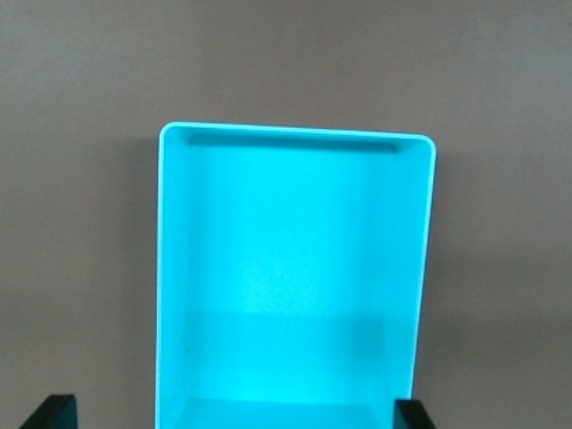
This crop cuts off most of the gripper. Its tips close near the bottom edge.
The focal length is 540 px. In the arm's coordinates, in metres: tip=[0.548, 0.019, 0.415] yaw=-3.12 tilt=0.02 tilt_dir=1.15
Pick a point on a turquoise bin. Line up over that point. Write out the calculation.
Turquoise bin: at (292, 229)
Spot straight below the gripper: (264, 223)
Error right in the picture ≈ 0.027 m
Error up in the picture ≈ -0.008 m
Picture right, in the arm's axes = (cos(yaw), sin(yaw)) = (cos(-3.12), sin(-3.12)) = (-1.000, -0.022)
Picture up, in the arm's axes = (-sin(yaw), cos(yaw)) = (0.022, -1.000)
Move = error right × picture right + error up × picture up = 0.027 × (-1.000, -0.022) + (-0.008) × (0.022, -1.000) = (-0.027, 0.007) m
New position = tip + move = (0.548, 0.019) + (-0.027, 0.007) = (0.521, 0.026) m
Distance to move = √((-0.027)² + 0.007²) = 0.028 m
Already lined up (within 0.02 m)? 0.028 ≥ 0.02, so no
